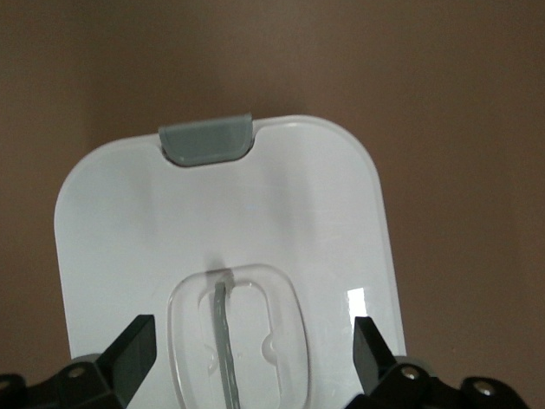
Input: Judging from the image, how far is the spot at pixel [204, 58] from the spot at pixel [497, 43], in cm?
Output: 35.4
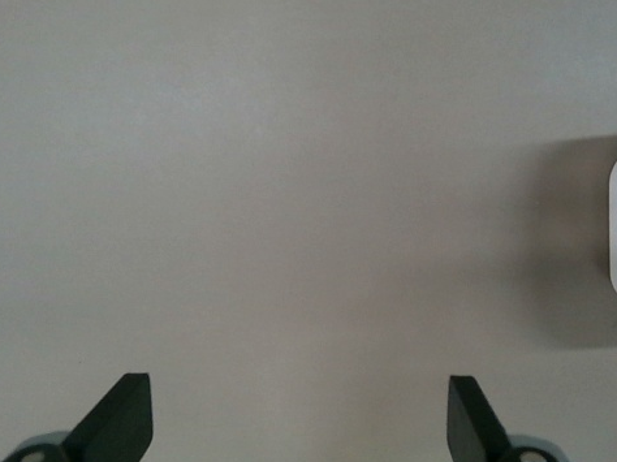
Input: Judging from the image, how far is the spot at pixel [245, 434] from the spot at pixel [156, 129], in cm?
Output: 40.6
